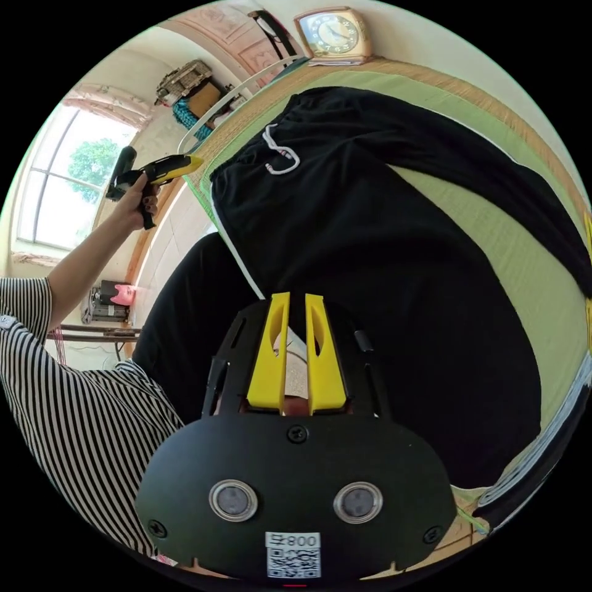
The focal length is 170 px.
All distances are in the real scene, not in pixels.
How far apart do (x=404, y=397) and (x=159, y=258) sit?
7.666ft

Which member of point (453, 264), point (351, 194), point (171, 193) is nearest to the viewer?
point (453, 264)

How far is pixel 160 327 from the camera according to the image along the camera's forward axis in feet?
0.805

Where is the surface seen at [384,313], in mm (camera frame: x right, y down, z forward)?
(93, 13, 175)

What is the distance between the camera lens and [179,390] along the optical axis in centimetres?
22.3

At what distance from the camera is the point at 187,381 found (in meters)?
0.233

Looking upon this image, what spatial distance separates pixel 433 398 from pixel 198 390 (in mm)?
332

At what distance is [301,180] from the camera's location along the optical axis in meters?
0.224

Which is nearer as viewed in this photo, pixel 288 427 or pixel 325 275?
pixel 288 427

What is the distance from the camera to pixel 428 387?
144 millimetres

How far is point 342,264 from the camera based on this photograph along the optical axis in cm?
19.3

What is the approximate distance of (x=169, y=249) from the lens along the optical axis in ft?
4.839

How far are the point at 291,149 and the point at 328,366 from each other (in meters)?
0.353

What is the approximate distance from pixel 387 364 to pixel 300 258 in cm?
16.3

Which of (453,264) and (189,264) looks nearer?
(453,264)

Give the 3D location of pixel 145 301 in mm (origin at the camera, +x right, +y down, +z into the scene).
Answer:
(-1990, 0, 1742)

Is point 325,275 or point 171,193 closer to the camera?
point 325,275

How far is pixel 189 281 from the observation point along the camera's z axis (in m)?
0.268

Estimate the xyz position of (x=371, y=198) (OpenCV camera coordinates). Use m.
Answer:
(0.091, -0.129, 0.184)

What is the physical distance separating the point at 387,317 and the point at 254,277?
174 millimetres

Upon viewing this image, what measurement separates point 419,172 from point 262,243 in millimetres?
256

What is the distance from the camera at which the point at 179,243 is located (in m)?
1.362

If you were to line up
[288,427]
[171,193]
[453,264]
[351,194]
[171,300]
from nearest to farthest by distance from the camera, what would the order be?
[288,427] < [453,264] < [351,194] < [171,300] < [171,193]
